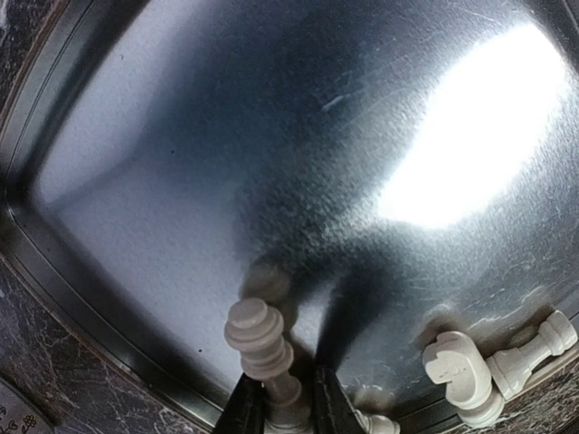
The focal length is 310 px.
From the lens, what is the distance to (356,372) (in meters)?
0.090

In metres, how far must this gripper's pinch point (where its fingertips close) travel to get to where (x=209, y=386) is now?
0.033

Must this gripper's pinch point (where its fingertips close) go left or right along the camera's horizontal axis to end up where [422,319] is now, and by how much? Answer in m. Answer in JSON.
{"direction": "right", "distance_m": 0.037}

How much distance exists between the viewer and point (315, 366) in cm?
8.9

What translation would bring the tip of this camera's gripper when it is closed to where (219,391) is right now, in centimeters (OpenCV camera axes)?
(-2.6, 1.2, 1.2)

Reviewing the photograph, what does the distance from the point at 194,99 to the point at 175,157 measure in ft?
0.047

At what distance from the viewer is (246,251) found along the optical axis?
0.247 ft

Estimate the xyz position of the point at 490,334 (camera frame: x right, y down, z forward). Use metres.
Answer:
(0.065, 0.037, 0.077)

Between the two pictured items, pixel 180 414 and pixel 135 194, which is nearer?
pixel 135 194

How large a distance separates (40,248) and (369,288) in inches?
4.33

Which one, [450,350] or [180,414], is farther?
[180,414]

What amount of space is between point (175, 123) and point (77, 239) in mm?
52

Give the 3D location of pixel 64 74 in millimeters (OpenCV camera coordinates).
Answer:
(-57, -37, 61)

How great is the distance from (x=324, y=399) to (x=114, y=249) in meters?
0.072

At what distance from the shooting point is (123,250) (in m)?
0.081

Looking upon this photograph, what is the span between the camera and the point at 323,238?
0.071 m

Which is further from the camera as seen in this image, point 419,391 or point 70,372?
point 70,372

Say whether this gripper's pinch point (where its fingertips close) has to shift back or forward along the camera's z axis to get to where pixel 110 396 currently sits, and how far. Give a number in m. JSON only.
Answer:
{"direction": "forward", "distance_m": 0.034}

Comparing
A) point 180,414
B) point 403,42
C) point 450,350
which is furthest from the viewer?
point 180,414

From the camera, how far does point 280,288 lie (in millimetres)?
79

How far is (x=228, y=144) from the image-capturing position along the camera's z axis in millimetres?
65

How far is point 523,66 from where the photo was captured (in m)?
0.048

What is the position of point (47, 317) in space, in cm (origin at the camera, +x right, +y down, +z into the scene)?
(-10.5, 4.5, 10.7)

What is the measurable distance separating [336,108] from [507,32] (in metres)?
0.043

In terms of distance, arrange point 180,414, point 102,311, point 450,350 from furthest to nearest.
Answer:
point 180,414 → point 102,311 → point 450,350

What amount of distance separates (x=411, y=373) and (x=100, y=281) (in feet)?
0.349

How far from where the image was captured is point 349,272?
0.074 meters
